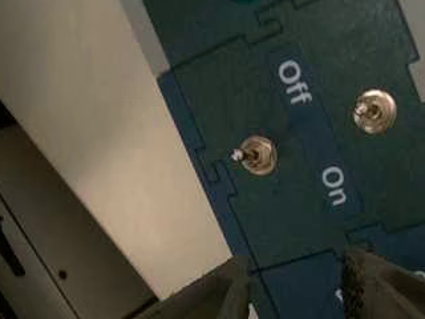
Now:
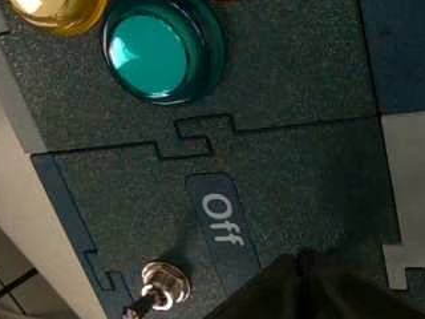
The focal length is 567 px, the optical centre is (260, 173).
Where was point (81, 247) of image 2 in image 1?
[193, 146]
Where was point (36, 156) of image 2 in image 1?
[161, 77]
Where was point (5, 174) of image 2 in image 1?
[116, 191]
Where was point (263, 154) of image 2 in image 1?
[316, 19]
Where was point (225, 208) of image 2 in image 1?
[294, 71]
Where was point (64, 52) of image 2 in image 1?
out of view
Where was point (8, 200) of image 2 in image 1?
[118, 215]
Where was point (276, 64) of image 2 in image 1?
out of view
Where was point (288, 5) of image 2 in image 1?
out of view
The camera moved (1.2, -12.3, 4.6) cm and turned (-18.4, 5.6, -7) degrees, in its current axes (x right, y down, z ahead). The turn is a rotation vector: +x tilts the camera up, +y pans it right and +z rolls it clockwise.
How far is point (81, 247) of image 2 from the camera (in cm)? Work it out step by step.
In image 1: (193, 146)
Lens distortion: small
Corrected for the turn = (193, 146) rotated by (18.4, -5.6, 7) degrees = (145, -61)
Parallax in y = -61 - 247 = -308 px
Pixels from centre = -61 - 173 = -234 px
Depth = (focal length × move down - pixels from centre × move ahead) / parallax = (567 × (-12.3) - (-234) × 4.6) / (-308) = (-6974.1 - (-1076.4)) / (-308) = -5897.7 / (-308) = 19.1 cm
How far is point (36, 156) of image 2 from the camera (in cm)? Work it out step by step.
In image 1: (161, 77)
Lens distortion: small
Corrected for the turn = (161, 77) rotated by (18.4, -5.6, 7) degrees = (113, -151)
Parallax in y = -151 - 156 = -307 px
Pixels from centre = -151 - 173 = -324 px
Depth = (focal length × move down - pixels from centre × move ahead) / parallax = (567 × (-12.3) - (-324) × 4.6) / (-307) = (-6974.1 - (-1490.4)) / (-307) = -5483.7 / (-307) = 17.9 cm
